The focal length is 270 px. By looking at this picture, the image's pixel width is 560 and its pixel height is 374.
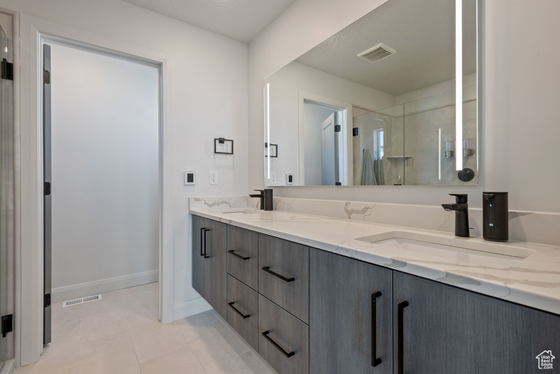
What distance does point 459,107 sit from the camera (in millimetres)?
1096

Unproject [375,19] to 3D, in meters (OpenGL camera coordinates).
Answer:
(0.50, 0.88, -1.40)

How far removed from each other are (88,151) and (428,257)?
2.92 metres

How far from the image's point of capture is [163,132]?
2053mm

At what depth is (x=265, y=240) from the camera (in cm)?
123

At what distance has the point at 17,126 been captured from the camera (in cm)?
157

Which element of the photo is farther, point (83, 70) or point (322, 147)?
point (83, 70)

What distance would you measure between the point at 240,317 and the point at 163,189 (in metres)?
1.15

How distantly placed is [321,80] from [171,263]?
5.78ft

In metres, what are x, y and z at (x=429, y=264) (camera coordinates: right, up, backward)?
(0.36, -0.18, -0.64)

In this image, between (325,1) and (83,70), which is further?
(83,70)

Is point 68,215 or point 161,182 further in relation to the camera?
point 68,215

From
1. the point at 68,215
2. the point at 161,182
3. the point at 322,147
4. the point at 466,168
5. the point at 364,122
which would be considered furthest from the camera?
the point at 68,215

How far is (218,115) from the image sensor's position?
2.33m

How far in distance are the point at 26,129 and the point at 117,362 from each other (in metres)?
1.48

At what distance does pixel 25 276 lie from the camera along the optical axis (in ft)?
5.25

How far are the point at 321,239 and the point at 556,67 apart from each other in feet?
3.16

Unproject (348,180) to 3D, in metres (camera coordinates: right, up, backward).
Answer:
(0.41, 0.04, -1.57)

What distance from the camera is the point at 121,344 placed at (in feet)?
5.75

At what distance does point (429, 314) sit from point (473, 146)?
76cm

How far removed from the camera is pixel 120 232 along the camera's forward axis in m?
2.70

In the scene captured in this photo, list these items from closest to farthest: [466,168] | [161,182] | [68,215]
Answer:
1. [466,168]
2. [161,182]
3. [68,215]

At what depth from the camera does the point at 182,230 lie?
85.0 inches
